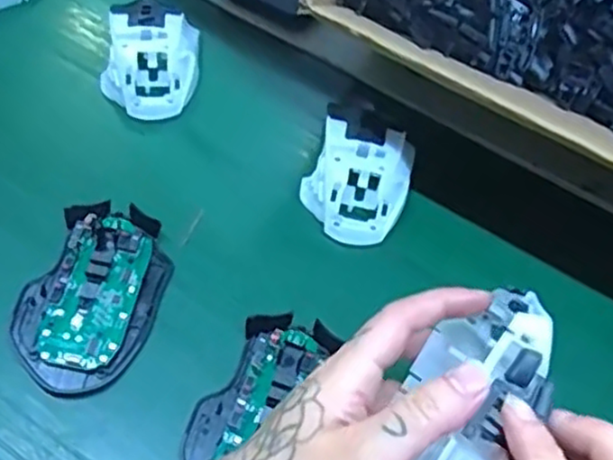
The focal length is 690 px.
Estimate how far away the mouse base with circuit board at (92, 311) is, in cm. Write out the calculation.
Edges: (139, 209), (44, 390)
Real size ≈ 11.7 cm
Apparent size = √((139 - 44)² + (390 - 209)²) = 204 px
Distance from the camera = focal length × real size / apparent size = 690 × 11.7 / 204 = 39.6 cm
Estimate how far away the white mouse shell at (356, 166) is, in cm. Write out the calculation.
Edges: (377, 121), (334, 240)
Real size ≈ 8.3 cm
Apparent size = √((377 - 334)² + (240 - 121)²) = 127 px
Distance from the camera = focal length × real size / apparent size = 690 × 8.3 / 127 = 45.1 cm
